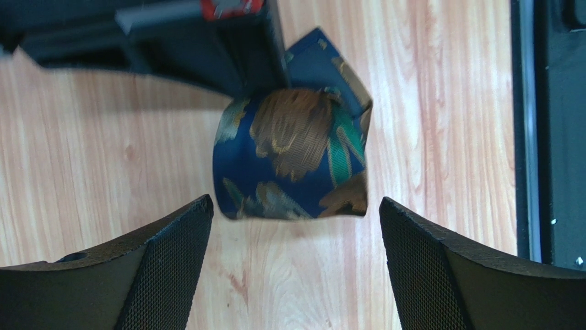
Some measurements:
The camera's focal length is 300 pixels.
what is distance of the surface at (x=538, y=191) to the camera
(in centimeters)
21.6 centimeters, roughly.
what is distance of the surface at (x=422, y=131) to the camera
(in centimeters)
20.4 centimeters, roughly.
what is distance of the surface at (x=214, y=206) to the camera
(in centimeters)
19.5 centimeters, roughly.
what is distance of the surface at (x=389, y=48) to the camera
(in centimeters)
19.7 centimeters, roughly.
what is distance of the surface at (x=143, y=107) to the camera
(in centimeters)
18.5 centimeters, roughly.
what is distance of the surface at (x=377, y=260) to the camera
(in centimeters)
20.9 centimeters, roughly.
